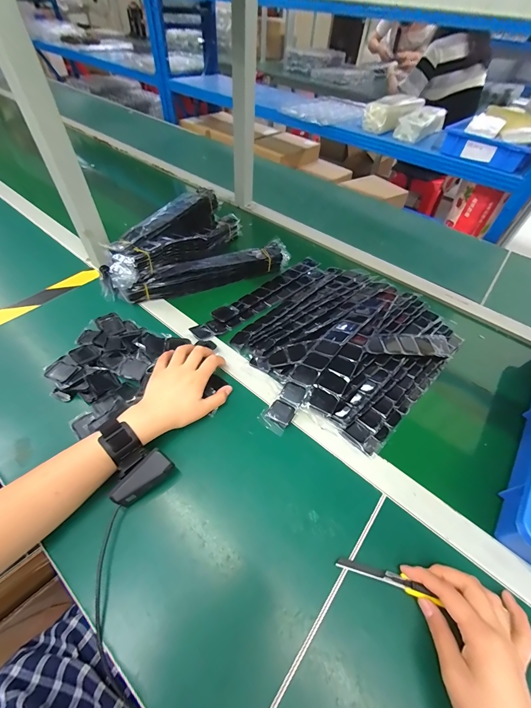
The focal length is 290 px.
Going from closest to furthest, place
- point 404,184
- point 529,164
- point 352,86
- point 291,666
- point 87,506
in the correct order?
1. point 291,666
2. point 87,506
3. point 529,164
4. point 404,184
5. point 352,86

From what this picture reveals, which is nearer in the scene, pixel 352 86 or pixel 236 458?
pixel 236 458

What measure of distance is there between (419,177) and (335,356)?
1886 millimetres

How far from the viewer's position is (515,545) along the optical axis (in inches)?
13.22

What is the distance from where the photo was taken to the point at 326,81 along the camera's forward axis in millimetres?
2115

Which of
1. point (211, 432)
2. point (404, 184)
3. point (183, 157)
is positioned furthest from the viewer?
point (404, 184)

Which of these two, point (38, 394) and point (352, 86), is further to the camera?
point (352, 86)

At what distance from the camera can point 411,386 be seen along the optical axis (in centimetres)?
46.8

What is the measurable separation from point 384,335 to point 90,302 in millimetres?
559

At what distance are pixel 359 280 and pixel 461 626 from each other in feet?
1.81

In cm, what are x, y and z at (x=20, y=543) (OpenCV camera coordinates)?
(-24.3, 18.8, 28.6)

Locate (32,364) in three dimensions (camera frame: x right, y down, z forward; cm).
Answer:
(-48.4, 2.2, 59.9)

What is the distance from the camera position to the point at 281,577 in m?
0.31

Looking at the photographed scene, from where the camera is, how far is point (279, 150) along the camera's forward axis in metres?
1.58

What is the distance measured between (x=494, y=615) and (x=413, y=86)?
222.6cm

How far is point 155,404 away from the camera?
1.230 ft

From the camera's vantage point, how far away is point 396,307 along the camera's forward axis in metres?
0.56

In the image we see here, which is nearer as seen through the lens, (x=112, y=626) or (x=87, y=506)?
(x=112, y=626)

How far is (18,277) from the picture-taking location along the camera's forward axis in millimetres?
1435

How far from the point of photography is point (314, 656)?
275 mm

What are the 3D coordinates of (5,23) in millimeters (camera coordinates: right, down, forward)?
(-294, -373, 325)

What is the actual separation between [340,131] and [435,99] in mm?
756

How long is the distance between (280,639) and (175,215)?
70.5 centimetres
